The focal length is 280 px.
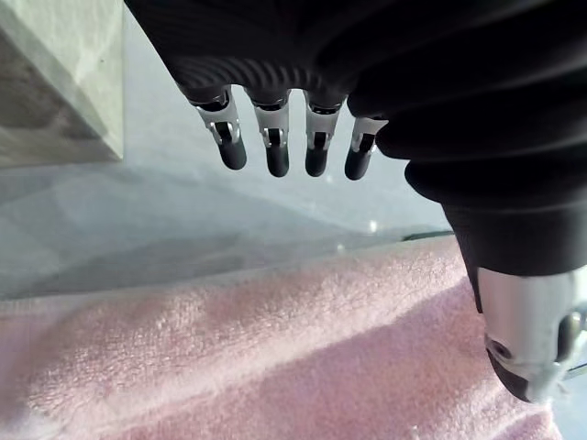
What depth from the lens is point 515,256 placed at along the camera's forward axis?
63mm

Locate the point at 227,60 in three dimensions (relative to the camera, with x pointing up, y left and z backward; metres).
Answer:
(0.042, 0.019, -0.069)

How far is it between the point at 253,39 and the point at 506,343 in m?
0.104

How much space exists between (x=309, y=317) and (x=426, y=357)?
8.1 cm

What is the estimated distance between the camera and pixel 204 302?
0.158m

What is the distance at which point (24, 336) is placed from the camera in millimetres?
138

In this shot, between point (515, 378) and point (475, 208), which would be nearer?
point (475, 208)

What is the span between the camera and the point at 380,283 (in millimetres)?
183

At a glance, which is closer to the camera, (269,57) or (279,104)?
(269,57)

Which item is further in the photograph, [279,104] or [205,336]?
[205,336]

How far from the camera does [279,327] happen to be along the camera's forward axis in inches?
6.29

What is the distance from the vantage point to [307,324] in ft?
0.542

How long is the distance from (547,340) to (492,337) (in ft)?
0.045

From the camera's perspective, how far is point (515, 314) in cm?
7.3

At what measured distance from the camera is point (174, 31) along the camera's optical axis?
6.0 centimetres

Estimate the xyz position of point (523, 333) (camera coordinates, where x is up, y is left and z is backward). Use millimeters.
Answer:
(-28, -60, -75)

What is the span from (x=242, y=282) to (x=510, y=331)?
0.429 feet
